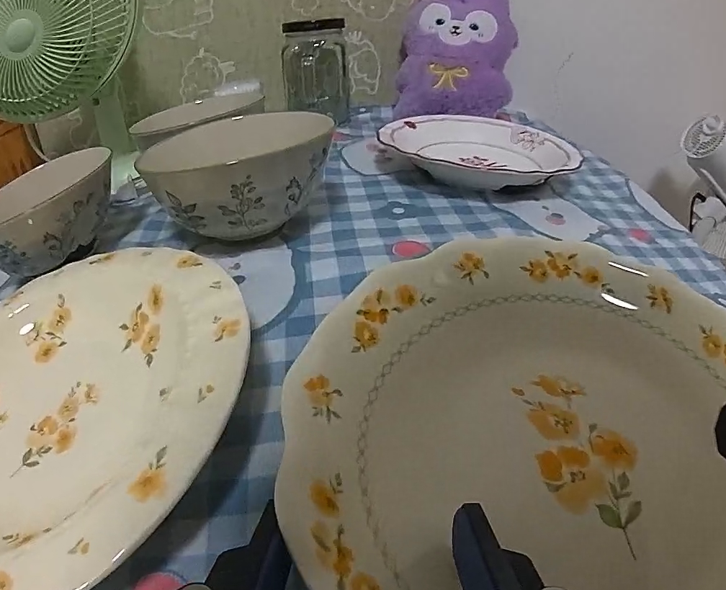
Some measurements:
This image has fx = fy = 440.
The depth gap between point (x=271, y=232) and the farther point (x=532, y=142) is 104 millimetres.
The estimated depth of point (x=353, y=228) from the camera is 290 millimetres.
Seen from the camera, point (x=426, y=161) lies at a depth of 318 millimetres.
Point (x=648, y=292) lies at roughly 184 millimetres from the camera.
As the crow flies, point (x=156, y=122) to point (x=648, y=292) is 430 millimetres.
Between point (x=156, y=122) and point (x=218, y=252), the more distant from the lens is point (x=156, y=122).
